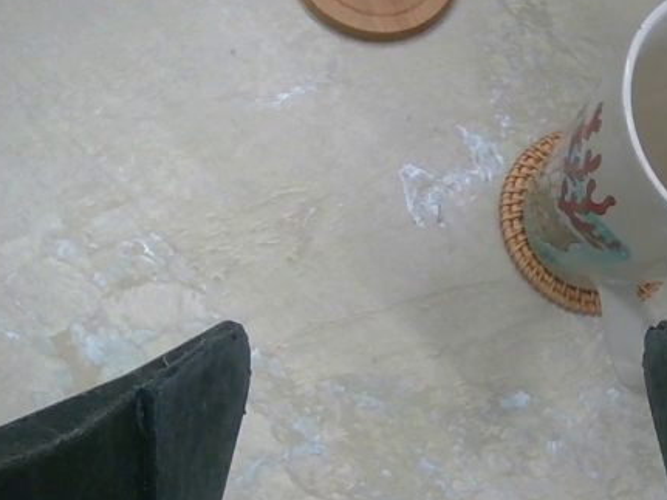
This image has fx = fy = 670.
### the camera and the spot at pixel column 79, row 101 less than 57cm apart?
yes

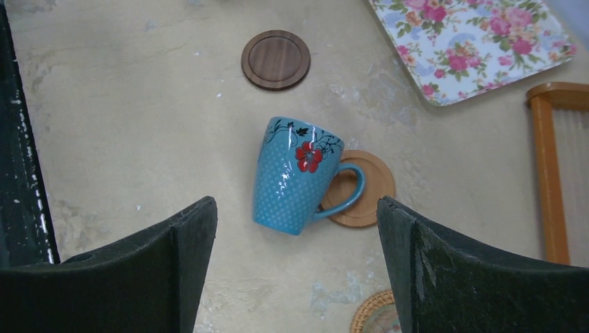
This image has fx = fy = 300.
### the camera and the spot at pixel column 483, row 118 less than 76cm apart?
yes

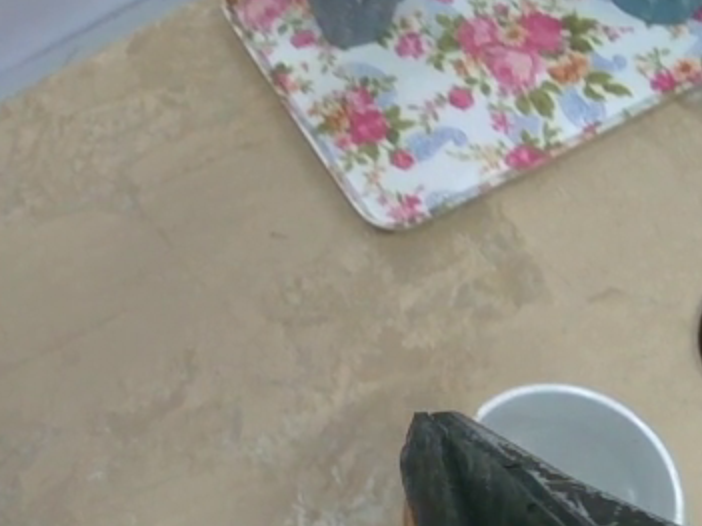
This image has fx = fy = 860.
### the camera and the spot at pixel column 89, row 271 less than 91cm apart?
yes

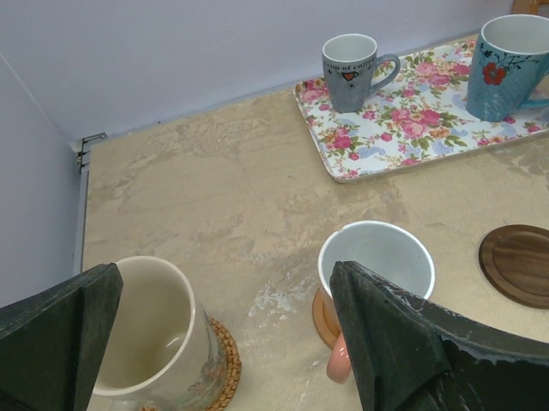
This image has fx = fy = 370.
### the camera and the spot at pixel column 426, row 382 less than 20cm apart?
yes

